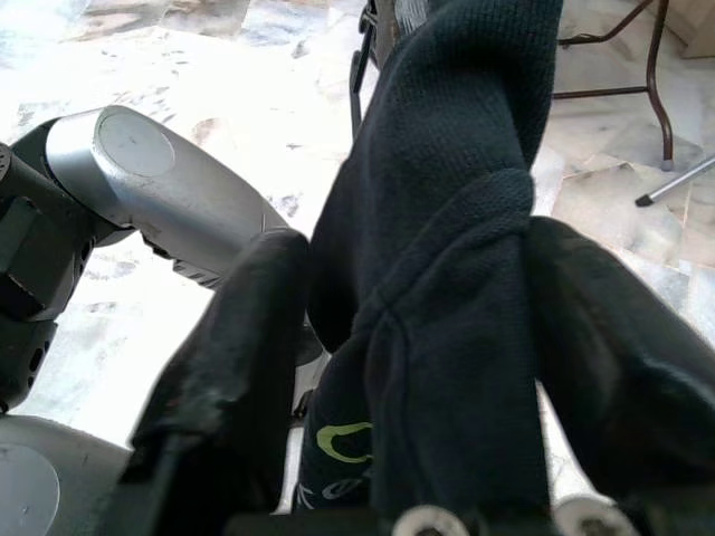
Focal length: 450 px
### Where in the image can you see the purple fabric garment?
no purple fabric garment in view

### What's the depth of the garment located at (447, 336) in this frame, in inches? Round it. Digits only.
3

